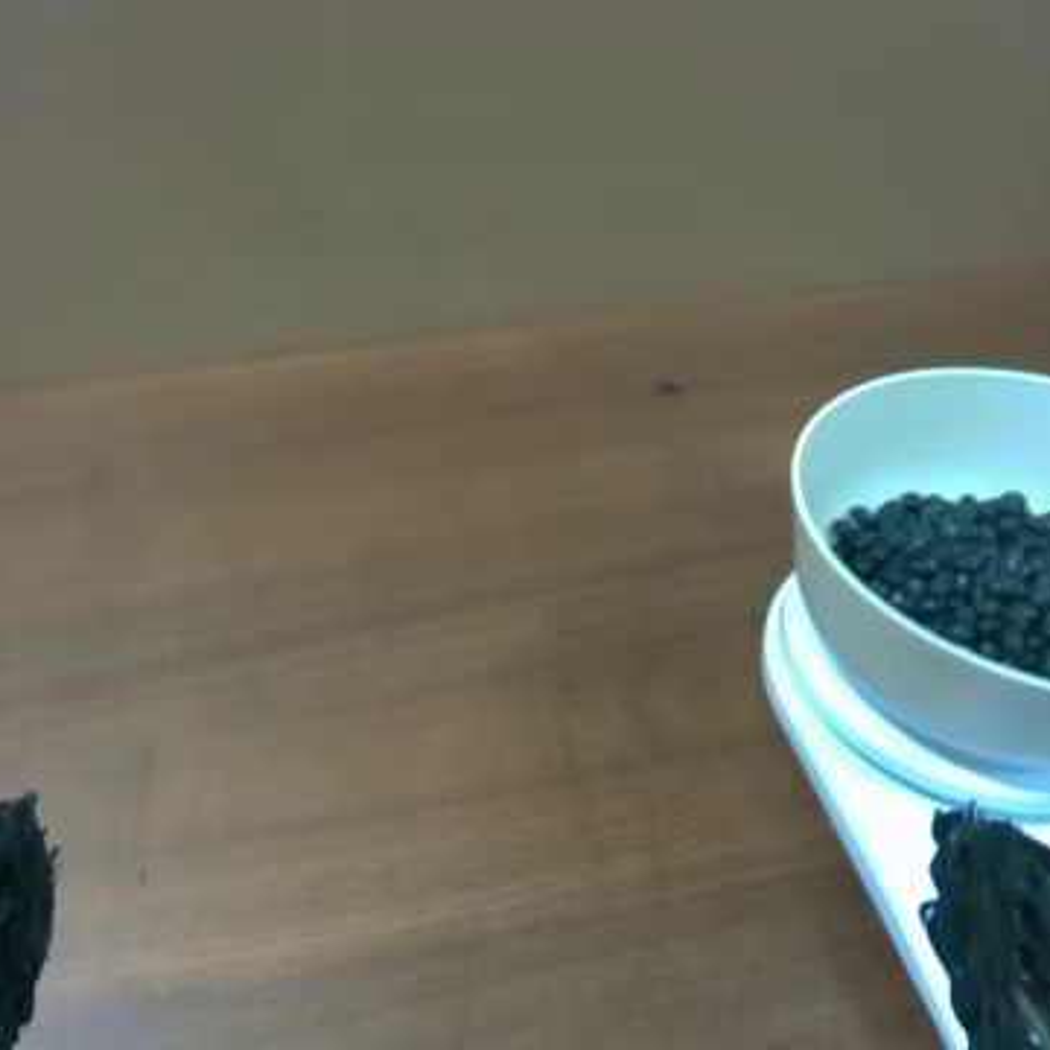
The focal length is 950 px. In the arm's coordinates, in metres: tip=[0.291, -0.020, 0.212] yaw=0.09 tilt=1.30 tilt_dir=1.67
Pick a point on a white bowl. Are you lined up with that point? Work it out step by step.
White bowl: at (949, 433)
Spot straight below the gripper: below the image
Error right in the image ≈ 0.173 m
Error up in the image ≈ 0.267 m
Image right, in the arm's axes = (cos(yaw), sin(yaw)) = (cos(0.09), sin(0.09)) = (0.996, 0.090)
Image up, in the arm's axes = (-sin(yaw), cos(yaw)) = (-0.090, 0.996)
Move = error right × image right + error up × image up = 0.173 × (0.996, 0.090) + 0.267 × (-0.090, 0.996) = (0.148, 0.282) m
Target = tip + move = (0.291, -0.020) + (0.148, 0.282) = (0.439, 0.262) m
Length of the move = √(0.148² + 0.282²) = 0.318 m
Lined up (within 0.02 m)? 0.318 ≥ 0.02, so no
